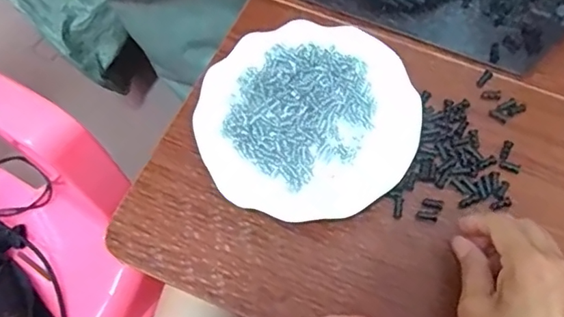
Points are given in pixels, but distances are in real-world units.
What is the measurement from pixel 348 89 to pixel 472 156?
121 millimetres

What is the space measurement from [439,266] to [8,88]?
482 millimetres

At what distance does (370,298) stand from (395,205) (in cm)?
7.8

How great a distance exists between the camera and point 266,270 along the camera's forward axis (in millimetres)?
406

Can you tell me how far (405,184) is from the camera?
42.0cm

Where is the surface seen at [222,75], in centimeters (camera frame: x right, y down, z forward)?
(-4.9, -7.1, 45.3)

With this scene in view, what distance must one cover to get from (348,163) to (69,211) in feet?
1.333

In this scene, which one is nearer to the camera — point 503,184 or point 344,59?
point 503,184

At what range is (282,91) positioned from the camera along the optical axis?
0.452 m

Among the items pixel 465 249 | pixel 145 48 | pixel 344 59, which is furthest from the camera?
pixel 145 48

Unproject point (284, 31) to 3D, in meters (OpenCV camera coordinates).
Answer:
(0.004, -0.114, 0.470)

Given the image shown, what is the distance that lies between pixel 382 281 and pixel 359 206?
6.1 centimetres

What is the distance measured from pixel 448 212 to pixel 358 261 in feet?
0.275

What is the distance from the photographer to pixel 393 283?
1.292 ft

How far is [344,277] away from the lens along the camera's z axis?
40.1cm

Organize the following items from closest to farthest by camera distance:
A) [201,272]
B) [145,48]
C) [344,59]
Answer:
[201,272]
[344,59]
[145,48]

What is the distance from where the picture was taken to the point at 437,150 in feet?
1.415

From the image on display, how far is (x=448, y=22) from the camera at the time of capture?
469mm

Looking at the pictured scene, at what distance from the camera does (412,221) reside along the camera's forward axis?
409mm

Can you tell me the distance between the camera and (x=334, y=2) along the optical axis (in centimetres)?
49.4

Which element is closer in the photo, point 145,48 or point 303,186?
point 303,186

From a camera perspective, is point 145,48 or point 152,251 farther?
point 145,48

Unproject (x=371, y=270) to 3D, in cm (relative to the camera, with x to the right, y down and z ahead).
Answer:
(7.2, 8.9, 40.0)
